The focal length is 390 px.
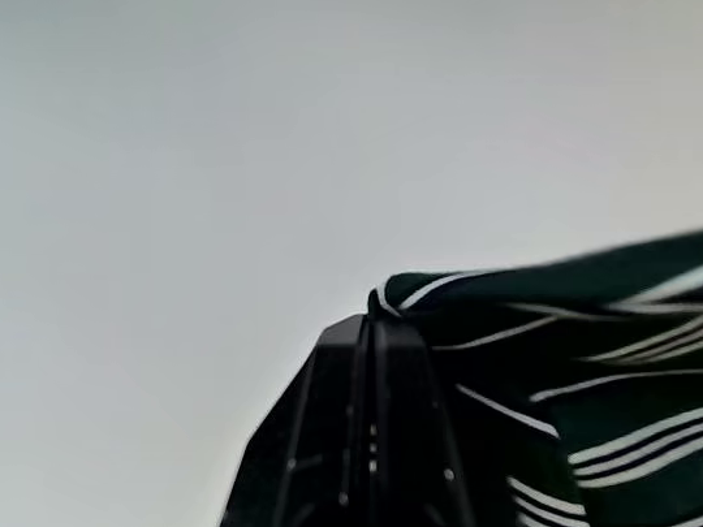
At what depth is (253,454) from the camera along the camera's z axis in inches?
2.28

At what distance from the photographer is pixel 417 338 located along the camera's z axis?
75mm

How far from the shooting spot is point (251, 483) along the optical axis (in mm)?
55

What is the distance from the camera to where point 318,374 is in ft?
0.218

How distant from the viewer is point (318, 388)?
2.53 inches

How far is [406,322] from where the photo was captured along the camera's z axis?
86mm

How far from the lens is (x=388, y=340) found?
7.4cm
